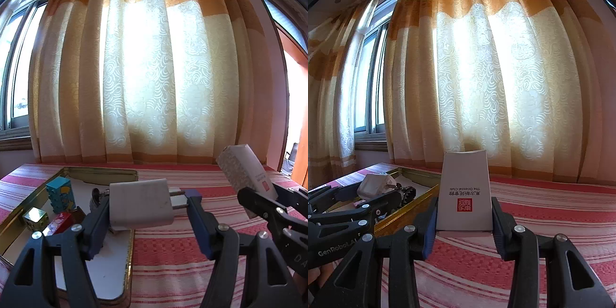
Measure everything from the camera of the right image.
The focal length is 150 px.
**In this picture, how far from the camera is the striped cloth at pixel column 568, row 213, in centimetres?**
The striped cloth at pixel column 568, row 213 sits about 24.8 centimetres away.

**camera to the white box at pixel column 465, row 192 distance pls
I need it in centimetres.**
The white box at pixel column 465, row 192 sits about 10.8 centimetres away.

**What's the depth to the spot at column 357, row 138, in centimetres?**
Its depth is about 86.6 centimetres.

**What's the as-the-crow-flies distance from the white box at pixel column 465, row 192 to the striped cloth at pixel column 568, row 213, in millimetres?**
approx 299 millimetres

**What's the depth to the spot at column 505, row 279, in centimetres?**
Looks like 12.9 centimetres.

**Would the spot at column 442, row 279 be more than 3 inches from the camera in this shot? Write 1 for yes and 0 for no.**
1

